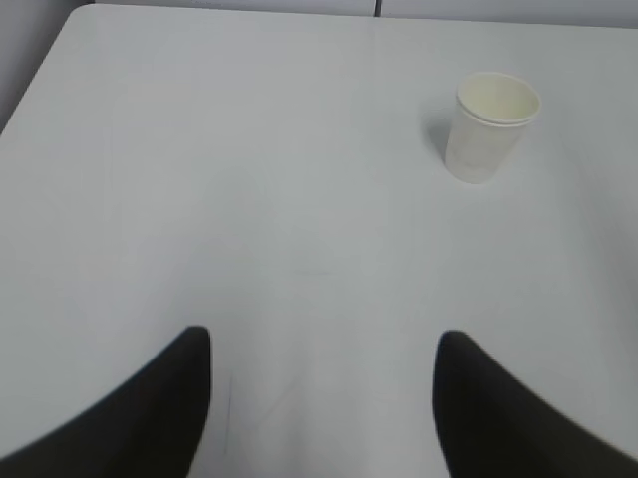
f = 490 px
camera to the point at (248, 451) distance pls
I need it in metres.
0.32 m from the camera.
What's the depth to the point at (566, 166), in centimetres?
Looks like 50 cm.
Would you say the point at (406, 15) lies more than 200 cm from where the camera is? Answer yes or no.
no
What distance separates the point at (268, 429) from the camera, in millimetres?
329 mm or so.
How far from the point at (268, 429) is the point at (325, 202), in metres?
Approximately 0.21 m.
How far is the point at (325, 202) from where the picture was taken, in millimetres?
About 456 mm.
